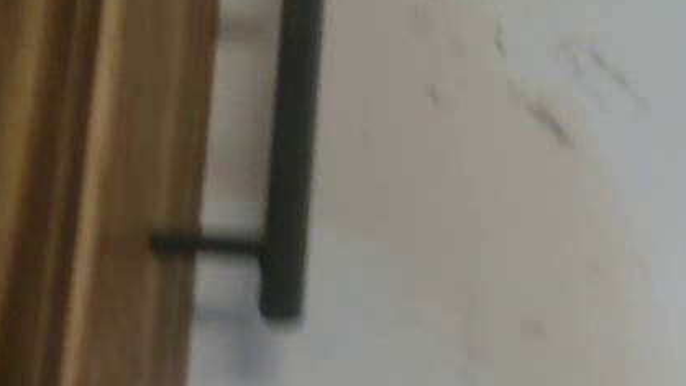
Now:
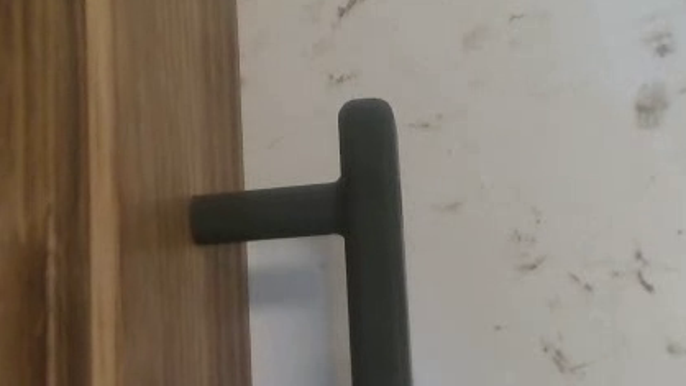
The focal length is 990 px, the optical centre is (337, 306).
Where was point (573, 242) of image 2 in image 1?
[456, 14]
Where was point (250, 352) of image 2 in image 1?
[212, 67]
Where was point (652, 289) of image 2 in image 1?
[505, 51]
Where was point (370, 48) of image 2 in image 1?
out of view
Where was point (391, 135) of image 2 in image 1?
out of view
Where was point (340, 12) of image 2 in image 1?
out of view
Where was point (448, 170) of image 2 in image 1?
out of view
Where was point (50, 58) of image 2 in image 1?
out of view
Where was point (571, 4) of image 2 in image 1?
out of view
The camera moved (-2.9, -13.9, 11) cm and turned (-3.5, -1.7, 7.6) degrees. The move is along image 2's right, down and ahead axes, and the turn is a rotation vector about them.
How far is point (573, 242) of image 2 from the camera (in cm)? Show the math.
Match in image 1: (456, 14)
Lens distortion: small
Without the rotation = (456, 14) rotated by (3.5, 1.7, -7.6) degrees = (444, -70)
Shift in y = -70 - 242 = -312 px
Pixels from centre = -70 - 306 = -376 px
Depth = (focal length * move down - pixels from centre * move ahead) / shift = (990 * (-13.9) - (-376) * 11) / (-312) = (-13761 - (-4136)) / (-312) = -9625 / (-312) = 30.8 cm
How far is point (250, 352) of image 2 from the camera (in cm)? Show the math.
Match in image 1: (212, 67)
Lens distortion: small
Without the rotation = (212, 67) rotated by (3.5, 1.7, -7.6) degrees = (205, 20)
Shift in y = 20 - 352 = -332 px
Pixels from centre = 20 - 306 = -286 px
Depth = (focal length * move down - pixels from centre * move ahead) / shift = (990 * (-13.9) - (-286) * 11) / (-332) = (-13761 - (-3146)) / (-332) = -10615 / (-332) = 32.0 cm
